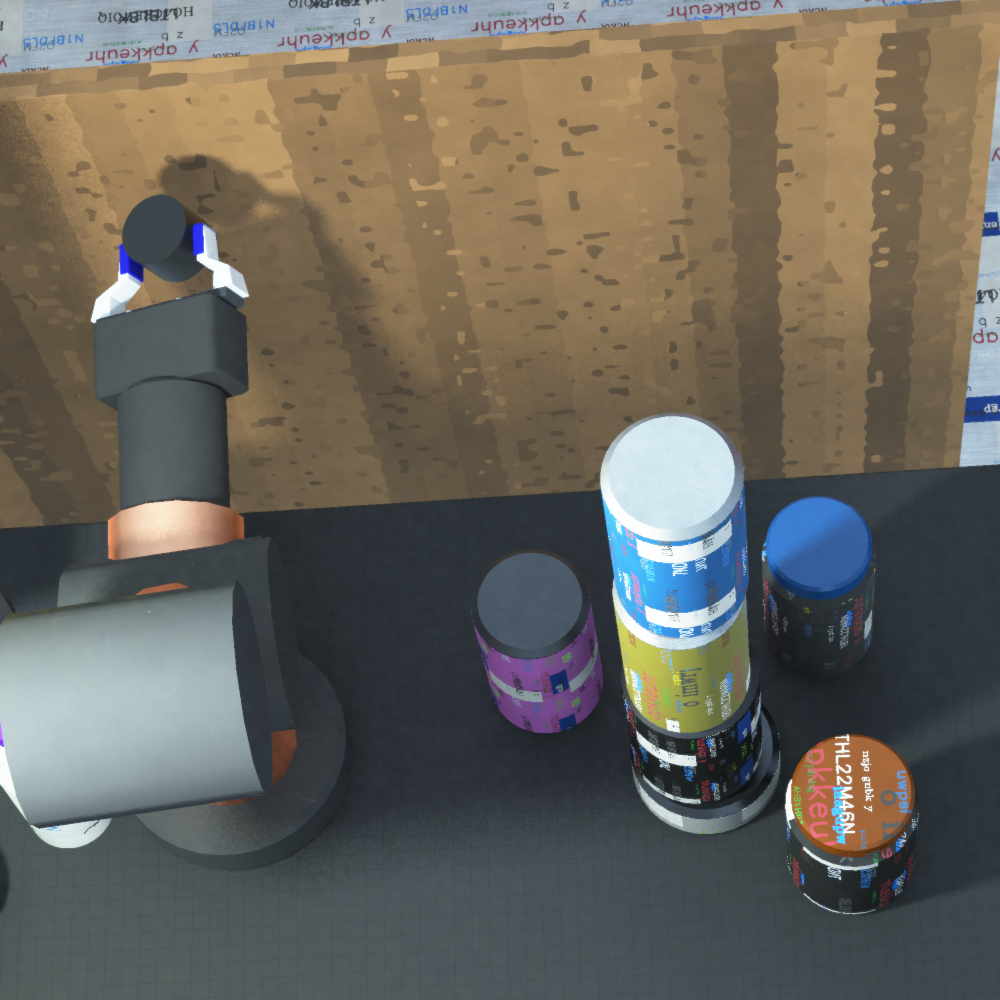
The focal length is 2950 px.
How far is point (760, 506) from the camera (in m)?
1.774
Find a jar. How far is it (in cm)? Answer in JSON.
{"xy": [818, 586], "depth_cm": 161.1}
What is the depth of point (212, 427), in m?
1.704
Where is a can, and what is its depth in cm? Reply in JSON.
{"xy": [676, 524], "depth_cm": 134.5}
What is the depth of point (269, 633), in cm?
152.7
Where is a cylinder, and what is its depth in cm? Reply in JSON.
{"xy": [162, 238], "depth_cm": 174.8}
